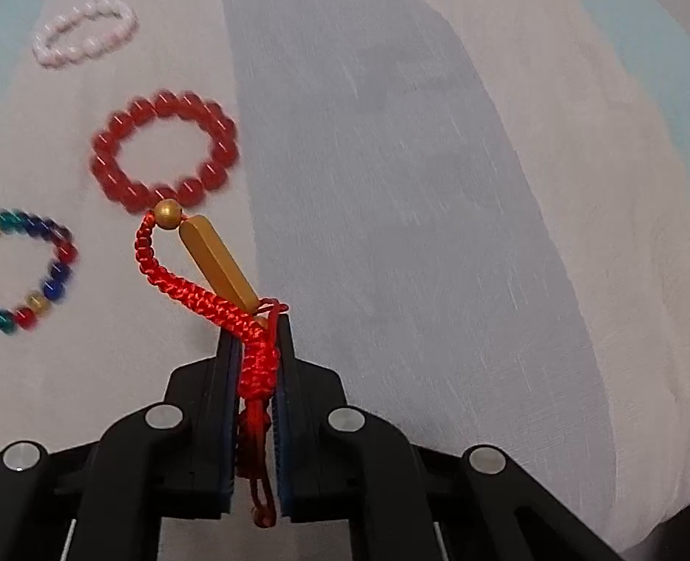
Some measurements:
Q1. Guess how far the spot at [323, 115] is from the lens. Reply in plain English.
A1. Approximately 23 centimetres.

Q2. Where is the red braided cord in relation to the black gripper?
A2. The red braided cord is held between the gripper's two black jaws.

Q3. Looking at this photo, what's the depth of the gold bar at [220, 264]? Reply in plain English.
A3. Approximately 12 centimetres.

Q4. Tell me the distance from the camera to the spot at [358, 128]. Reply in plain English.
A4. About 23 centimetres from the camera.

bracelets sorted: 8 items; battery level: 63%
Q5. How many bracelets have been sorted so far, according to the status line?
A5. 8 items

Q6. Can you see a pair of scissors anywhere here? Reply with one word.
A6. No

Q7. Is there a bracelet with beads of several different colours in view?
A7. Yes, a multicoloured beaded bracelet is partly visible at the left edge.

